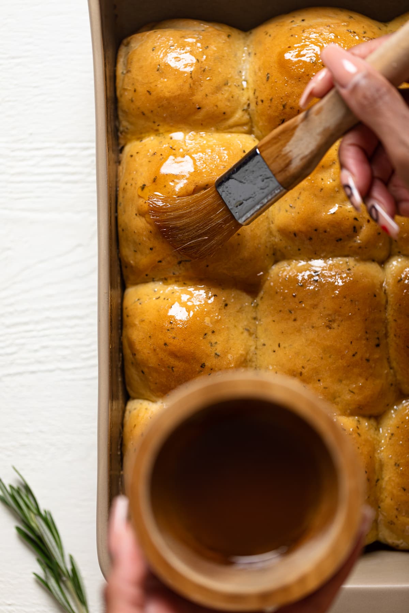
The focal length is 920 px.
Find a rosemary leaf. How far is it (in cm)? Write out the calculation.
Position in the image: (78, 580)
Edge pixels: (70, 554), (85, 604)
Size in pixels = sqrt((85 - 70)^2 + (604 - 554)^2) = 52 px
Real size: about 2.6 cm
Distance = focal length * real size / size in pixels = 920 * 2.6 / 52 = 46.0 cm
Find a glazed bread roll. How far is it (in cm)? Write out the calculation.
Position in the image: (184, 178)
Edge pixels: (146, 138), (223, 281)
Size in pixels = sqrt((223 - 146)^2 + (281 - 138)^2) = 162 px
Real size: about 7.4 cm
Distance = focal length * real size / size in pixels = 920 * 7.4 / 162 = 42.0 cm
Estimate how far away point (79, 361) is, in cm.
47.0
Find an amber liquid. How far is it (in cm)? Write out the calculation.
Position in the image: (237, 484)
Edge pixels: (154, 514), (320, 444)
Size in pixels = sqrt((320 - 154)^2 + (514 - 444)^2) = 180 px
Real size: about 6.1 cm
Distance = focal length * real size / size in pixels = 920 * 6.1 / 180 = 31.2 cm
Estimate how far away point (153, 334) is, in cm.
41.7
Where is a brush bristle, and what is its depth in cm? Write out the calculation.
Position in the image: (194, 222)
Edge pixels: (149, 211), (235, 232)
Size in pixels = sqrt((235 - 149)^2 + (232 - 211)^2) = 89 px
Real size: about 3.8 cm
Distance = focal length * real size / size in pixels = 920 * 3.8 / 89 = 39.3 cm
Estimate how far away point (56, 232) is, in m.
0.474
